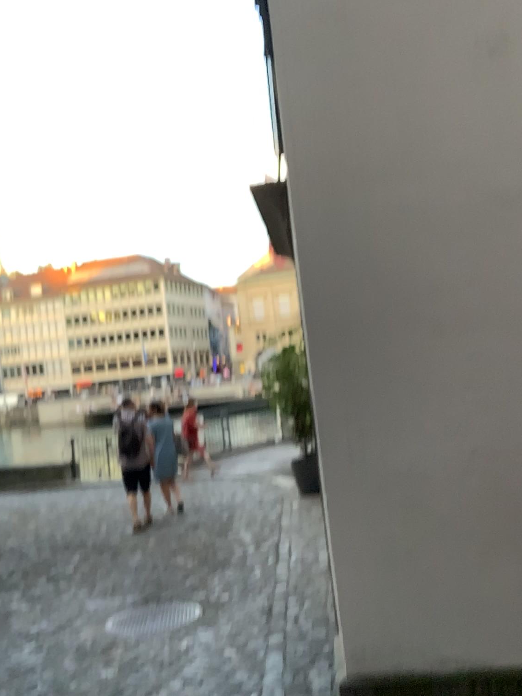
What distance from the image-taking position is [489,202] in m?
2.32

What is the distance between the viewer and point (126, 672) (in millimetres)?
4349

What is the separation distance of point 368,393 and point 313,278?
0.42 meters

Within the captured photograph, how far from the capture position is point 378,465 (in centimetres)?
238

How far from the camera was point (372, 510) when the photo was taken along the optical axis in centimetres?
238

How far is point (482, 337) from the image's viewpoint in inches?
91.8

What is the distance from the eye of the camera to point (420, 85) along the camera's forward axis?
236cm

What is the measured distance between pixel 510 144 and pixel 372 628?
63.2 inches

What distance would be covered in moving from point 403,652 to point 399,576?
246 mm

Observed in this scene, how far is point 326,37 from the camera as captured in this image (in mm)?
2417

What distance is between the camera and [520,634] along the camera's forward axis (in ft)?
7.56

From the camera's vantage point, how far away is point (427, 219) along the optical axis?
2.36 metres

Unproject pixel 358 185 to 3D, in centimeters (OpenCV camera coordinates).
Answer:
(31, -52, 240)

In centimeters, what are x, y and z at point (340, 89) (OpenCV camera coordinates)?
(26, -84, 241)

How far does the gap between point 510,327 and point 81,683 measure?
129 inches

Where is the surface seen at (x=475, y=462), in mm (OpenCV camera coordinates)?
(686, 364, 2338)

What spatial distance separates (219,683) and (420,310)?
2.79 metres
